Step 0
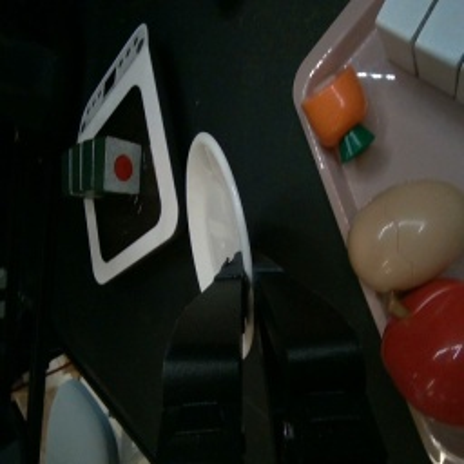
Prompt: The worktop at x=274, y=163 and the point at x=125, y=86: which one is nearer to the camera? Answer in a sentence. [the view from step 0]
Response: The nearer one is the worktop at x=274, y=163.

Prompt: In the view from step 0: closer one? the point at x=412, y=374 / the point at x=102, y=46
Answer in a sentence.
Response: I'd say the point at x=412, y=374.

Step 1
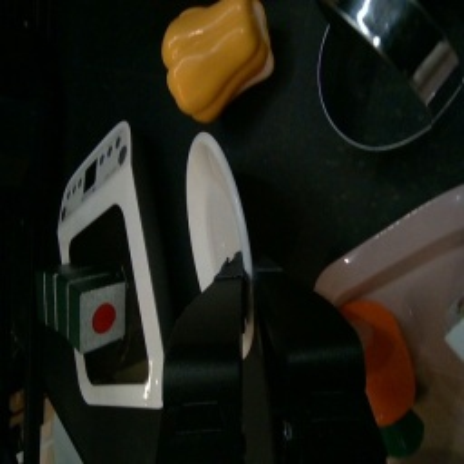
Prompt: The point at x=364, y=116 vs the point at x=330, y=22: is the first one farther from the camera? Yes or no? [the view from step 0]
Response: No

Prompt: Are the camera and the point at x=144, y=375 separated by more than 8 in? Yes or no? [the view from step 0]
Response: Yes

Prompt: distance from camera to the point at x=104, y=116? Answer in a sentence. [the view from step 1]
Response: The camera is 12 in from the point at x=104, y=116.

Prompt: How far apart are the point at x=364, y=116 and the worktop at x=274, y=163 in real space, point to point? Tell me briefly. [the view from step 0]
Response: Somewhere around 3 in.

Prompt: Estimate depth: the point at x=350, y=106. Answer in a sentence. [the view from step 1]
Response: Its depth is about 6 in.

